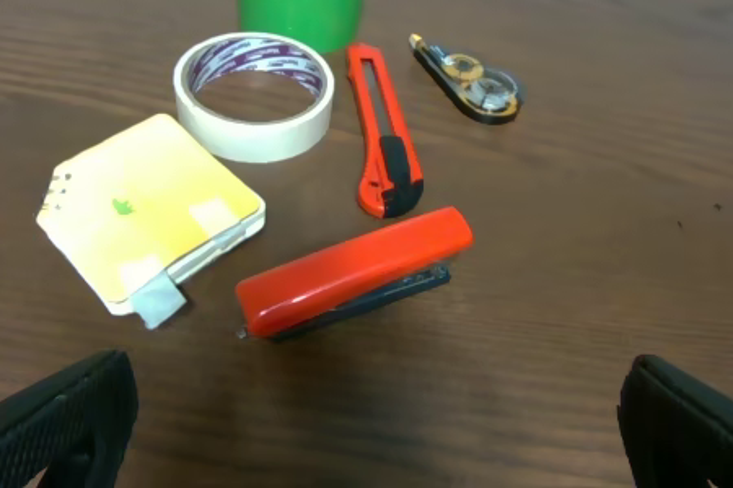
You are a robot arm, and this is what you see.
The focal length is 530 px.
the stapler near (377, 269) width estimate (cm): 3.3
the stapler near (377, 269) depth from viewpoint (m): 0.237
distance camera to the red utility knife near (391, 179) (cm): 28.5
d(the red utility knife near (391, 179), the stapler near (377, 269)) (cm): 6.4
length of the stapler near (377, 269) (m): 0.109
